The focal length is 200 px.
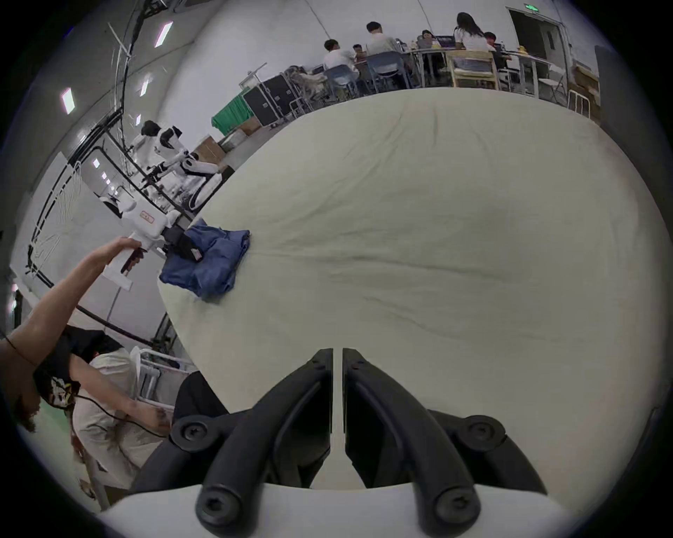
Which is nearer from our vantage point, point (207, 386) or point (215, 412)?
point (215, 412)

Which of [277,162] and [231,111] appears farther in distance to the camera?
[231,111]

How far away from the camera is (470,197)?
26.8 centimetres

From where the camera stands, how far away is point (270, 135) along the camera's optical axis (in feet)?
12.677

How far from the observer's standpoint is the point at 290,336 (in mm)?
274

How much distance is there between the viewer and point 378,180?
38.0 cm

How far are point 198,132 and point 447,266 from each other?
10252mm

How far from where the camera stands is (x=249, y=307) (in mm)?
341

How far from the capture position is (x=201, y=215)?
32.54 inches

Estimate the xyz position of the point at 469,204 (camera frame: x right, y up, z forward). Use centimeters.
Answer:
(21.1, 10.3, 26.1)

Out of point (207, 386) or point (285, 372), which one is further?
point (207, 386)

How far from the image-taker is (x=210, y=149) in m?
4.789

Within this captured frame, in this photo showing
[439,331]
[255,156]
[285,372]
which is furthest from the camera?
[255,156]

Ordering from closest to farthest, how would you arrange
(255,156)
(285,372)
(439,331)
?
1. (439,331)
2. (285,372)
3. (255,156)

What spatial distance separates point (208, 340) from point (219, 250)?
0.666 feet

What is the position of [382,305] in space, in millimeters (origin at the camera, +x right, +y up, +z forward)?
(57, -44, 239)

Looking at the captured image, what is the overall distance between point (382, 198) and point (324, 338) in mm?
259

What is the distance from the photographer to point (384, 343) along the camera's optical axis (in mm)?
213

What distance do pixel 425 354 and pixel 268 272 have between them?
0.301 metres

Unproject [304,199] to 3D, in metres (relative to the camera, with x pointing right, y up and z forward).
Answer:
(-0.077, 0.167, 0.454)

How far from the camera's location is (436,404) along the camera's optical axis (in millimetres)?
155

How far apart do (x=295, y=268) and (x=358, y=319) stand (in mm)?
154

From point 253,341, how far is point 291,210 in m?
0.301
